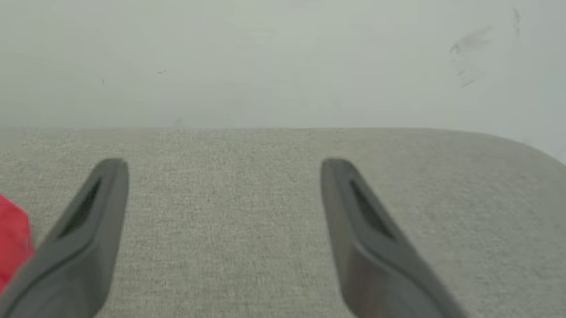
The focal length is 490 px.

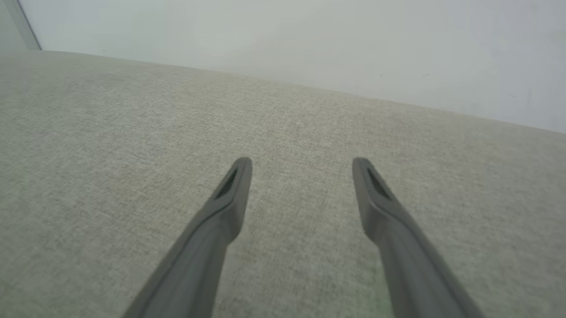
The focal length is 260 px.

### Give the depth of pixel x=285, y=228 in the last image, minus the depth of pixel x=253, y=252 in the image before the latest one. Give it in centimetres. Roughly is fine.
-15 cm

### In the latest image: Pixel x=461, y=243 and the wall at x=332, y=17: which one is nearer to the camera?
pixel x=461, y=243

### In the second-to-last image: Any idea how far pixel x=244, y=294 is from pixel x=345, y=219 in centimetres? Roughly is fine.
17 cm

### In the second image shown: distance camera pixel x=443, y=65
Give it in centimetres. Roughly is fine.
39 cm

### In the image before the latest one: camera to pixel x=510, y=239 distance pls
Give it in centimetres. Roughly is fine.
32 cm

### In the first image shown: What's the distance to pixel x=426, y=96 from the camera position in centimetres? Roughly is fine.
63 cm

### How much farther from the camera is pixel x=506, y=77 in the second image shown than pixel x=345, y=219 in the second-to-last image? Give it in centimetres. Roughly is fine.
27 cm

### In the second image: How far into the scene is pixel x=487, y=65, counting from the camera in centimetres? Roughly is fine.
36 cm

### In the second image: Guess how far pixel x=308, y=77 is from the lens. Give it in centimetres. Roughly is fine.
49 cm

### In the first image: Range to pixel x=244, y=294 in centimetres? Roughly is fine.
25 cm

